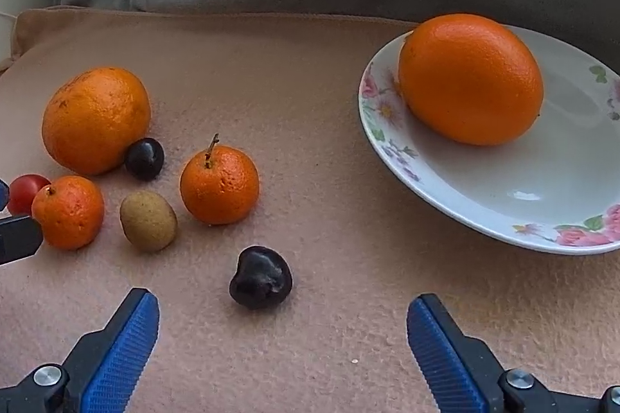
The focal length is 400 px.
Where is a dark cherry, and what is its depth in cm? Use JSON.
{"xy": [261, 277], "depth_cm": 14.8}
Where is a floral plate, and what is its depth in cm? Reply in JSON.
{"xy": [599, 199], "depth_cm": 14.5}
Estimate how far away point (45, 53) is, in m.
0.367
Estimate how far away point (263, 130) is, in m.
0.227
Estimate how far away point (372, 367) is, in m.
0.133
